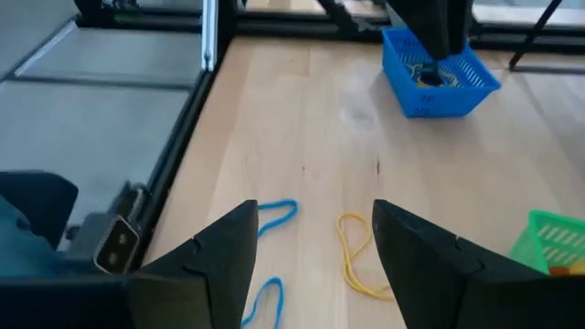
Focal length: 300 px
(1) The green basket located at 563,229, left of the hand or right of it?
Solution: Hmm, right.
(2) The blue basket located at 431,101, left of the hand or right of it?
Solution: Hmm, right.
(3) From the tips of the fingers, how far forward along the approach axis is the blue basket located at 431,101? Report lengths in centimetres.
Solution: 28.9 cm.
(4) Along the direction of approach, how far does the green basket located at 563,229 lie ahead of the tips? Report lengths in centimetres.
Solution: 11.9 cm forward.
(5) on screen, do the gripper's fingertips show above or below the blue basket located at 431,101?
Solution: In the camera image, the gripper's fingertips are below the blue basket located at 431,101.
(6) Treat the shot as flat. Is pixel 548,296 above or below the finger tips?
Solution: Pixel 548,296 appears below the finger tips in the shot.
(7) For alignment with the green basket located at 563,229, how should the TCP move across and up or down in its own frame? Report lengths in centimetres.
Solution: Move 22.1 cm right and 8.6 cm down.
